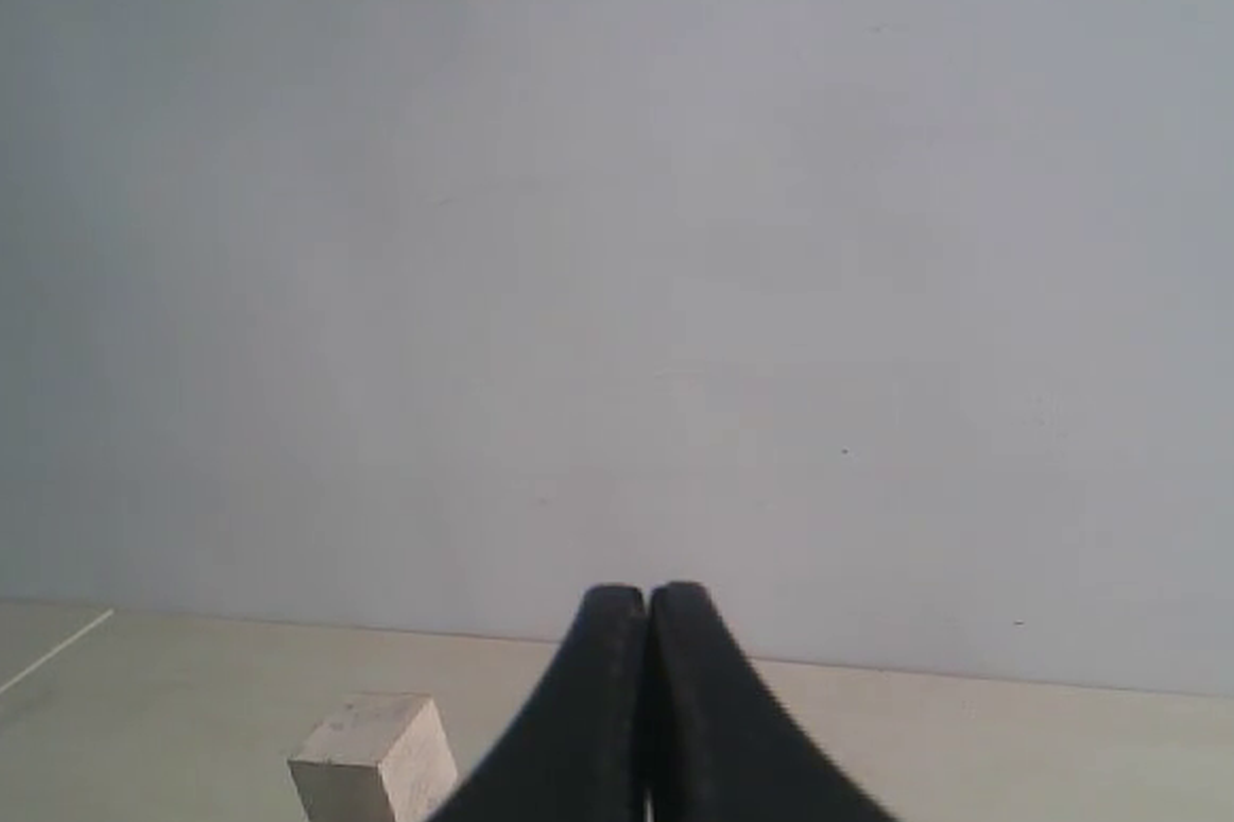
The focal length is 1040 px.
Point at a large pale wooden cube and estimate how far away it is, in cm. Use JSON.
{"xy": [374, 767], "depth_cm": 36.2}
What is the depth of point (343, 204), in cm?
71.7
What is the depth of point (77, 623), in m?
1.01
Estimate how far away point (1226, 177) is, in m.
0.52
